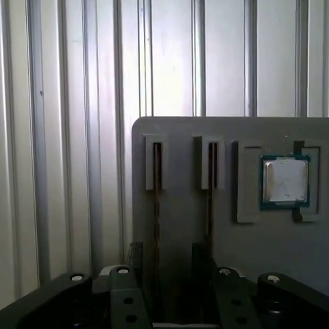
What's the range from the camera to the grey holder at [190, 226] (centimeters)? 19.9 centimeters.
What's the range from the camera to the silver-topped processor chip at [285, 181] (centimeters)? 19.2 centimeters.
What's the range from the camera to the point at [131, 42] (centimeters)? 19.7 centimeters.
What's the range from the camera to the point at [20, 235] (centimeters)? 19.5 centimeters.
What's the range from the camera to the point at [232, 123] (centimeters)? 19.8 centimeters.
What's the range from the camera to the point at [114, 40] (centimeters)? 19.6 centimeters.
